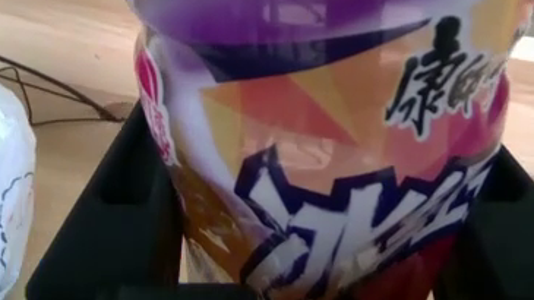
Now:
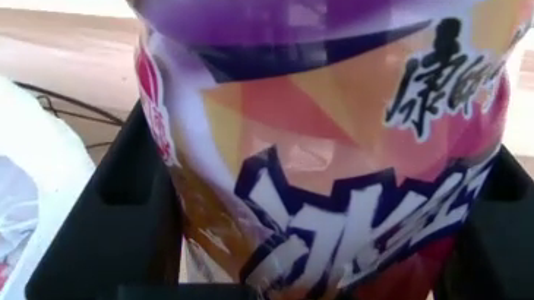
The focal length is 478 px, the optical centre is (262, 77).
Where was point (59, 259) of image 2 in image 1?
on the gripper
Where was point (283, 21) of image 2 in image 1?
moved
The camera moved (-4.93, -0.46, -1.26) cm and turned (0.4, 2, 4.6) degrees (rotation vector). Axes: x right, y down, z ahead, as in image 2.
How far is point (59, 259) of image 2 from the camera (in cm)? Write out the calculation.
Match in image 1: it moves with the camera, so can't triangulate
Depth by eye: about 6.8 cm
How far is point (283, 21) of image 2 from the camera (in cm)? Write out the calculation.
Match in image 1: it moved, so can't triangulate
Depth by eye: about 5.6 cm
